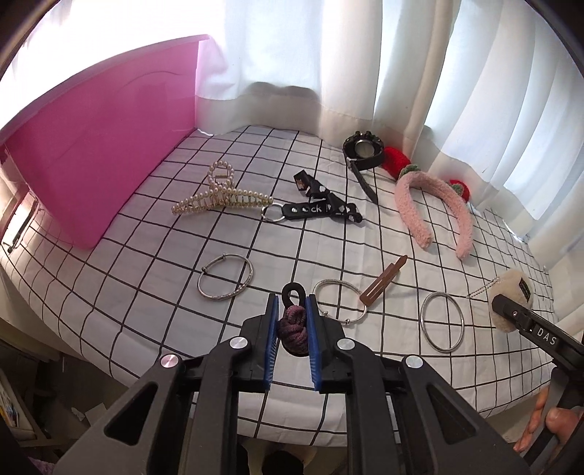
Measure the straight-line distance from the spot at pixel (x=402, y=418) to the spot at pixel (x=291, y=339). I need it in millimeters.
64 millimeters
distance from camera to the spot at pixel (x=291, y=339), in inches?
4 inches or so.
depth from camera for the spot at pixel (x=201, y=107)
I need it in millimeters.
Around 324 millimeters.
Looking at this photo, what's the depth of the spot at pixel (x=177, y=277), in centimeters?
Roughly 20 centimeters.
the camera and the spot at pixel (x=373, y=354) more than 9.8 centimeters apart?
no
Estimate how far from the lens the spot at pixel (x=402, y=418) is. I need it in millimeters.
Around 47 millimeters.
